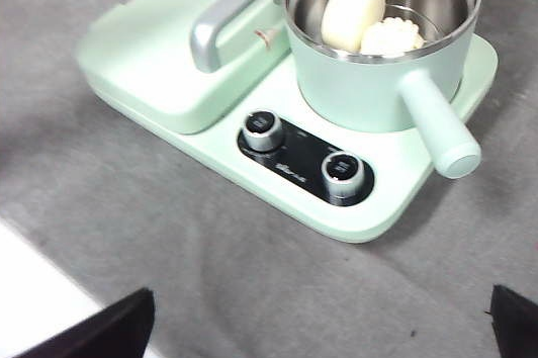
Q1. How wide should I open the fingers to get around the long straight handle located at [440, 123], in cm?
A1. Best guess: 2.7cm.

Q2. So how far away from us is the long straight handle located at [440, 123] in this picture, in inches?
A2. Roughly 12.4in from the viewpoint.

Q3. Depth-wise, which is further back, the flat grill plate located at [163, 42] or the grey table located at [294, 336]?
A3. It would be the flat grill plate.

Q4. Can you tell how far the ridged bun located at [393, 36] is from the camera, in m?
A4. The depth is 0.377m.

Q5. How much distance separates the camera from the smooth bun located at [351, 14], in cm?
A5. Around 38.5cm.

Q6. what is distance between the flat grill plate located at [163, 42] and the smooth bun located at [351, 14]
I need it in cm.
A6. Looks like 18.1cm.

